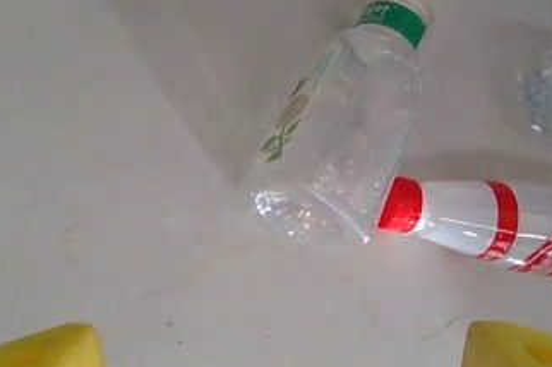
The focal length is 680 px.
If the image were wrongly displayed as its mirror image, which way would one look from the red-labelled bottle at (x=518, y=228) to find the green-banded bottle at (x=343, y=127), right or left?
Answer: Right
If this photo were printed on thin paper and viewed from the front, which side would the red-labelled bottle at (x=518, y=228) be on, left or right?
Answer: Right
